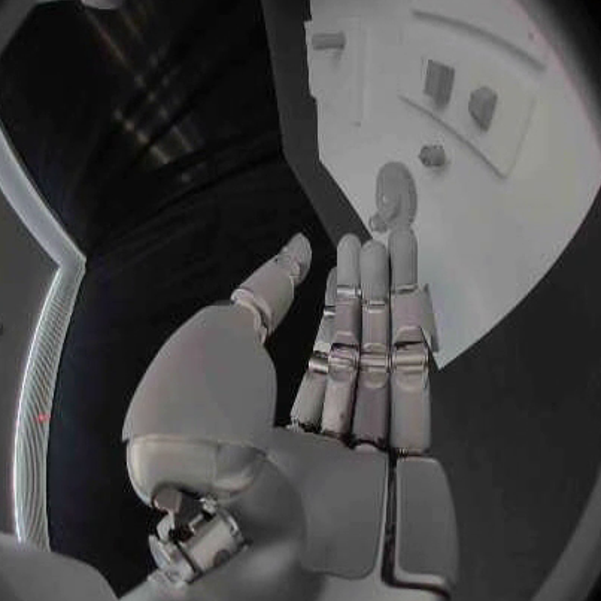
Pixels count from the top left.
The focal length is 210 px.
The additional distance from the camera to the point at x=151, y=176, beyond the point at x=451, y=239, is 37.6 inches.
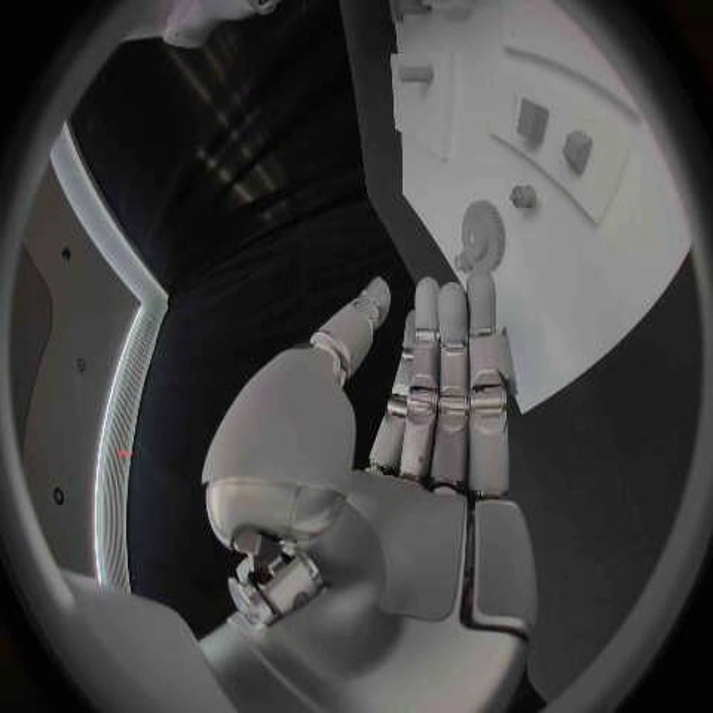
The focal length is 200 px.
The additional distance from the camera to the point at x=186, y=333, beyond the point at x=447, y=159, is 36.4 inches.
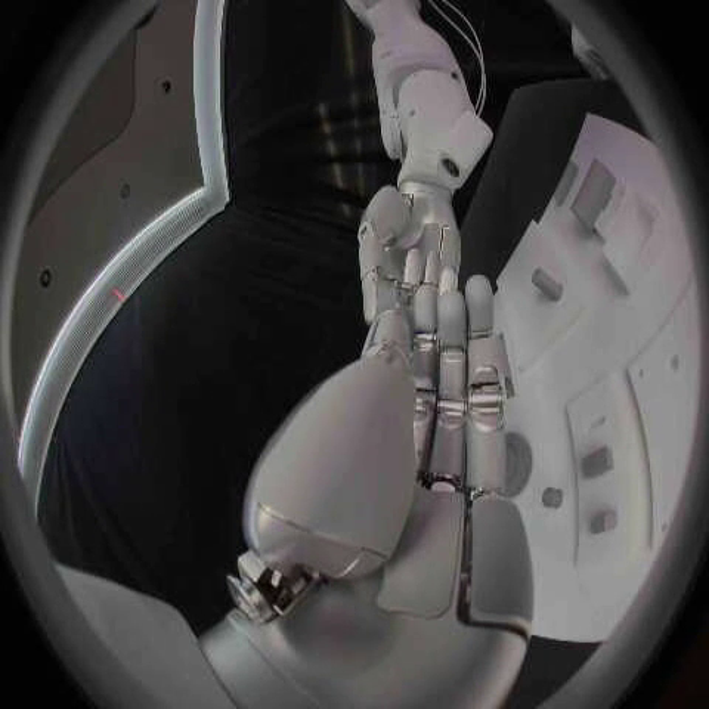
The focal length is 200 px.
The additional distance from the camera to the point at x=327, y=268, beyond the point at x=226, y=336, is 12.8 inches.
